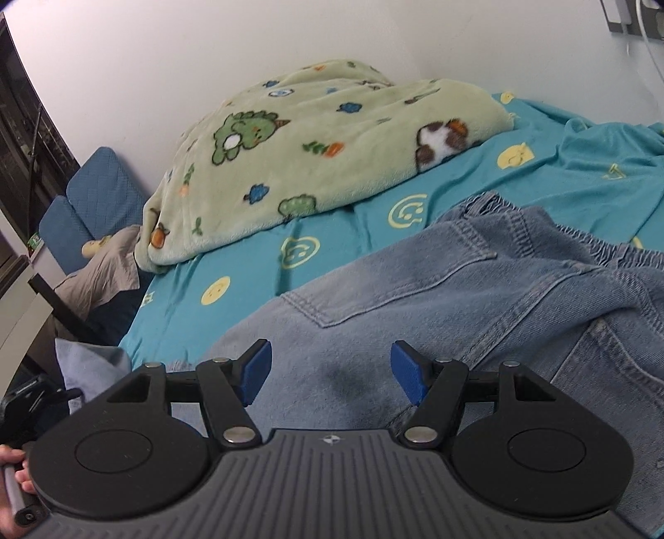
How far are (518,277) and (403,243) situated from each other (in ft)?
0.313

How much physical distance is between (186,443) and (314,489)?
27mm

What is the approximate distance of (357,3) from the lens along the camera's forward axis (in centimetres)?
83.5

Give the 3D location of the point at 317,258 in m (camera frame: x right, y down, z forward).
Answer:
(-0.022, -0.015, 0.433)

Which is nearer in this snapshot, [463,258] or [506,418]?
[506,418]

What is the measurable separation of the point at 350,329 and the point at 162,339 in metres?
0.411

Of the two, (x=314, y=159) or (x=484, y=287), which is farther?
(x=314, y=159)

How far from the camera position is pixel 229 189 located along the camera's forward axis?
1.962ft

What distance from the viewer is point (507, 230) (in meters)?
0.207

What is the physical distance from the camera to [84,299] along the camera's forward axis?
81.5cm

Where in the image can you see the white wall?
[166,50]

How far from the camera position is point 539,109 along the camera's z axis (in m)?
0.482

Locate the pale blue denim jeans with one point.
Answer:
[477, 299]

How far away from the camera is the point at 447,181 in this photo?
388mm

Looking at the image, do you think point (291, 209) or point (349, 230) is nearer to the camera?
point (349, 230)

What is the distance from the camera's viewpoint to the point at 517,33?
16.22 inches

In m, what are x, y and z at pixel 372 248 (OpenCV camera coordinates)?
(0.052, -0.028, 0.418)

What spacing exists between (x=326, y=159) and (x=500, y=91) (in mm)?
529

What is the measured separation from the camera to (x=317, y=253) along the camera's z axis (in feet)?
1.446
